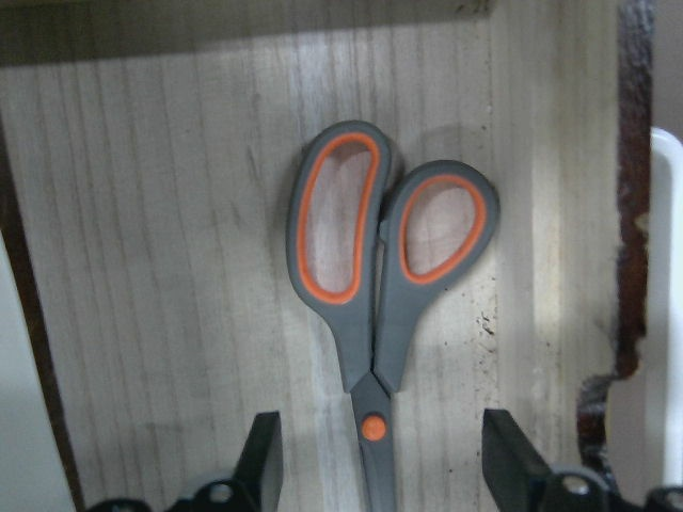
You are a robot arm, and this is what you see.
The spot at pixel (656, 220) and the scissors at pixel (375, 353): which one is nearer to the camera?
the spot at pixel (656, 220)
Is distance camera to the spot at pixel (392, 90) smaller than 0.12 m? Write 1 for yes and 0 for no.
0
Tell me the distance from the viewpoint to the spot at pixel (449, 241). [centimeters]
about 19.8 cm
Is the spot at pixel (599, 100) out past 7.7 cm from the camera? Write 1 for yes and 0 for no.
1
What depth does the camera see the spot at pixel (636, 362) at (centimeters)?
about 13.4 cm
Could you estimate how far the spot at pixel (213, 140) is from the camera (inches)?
about 7.5 in
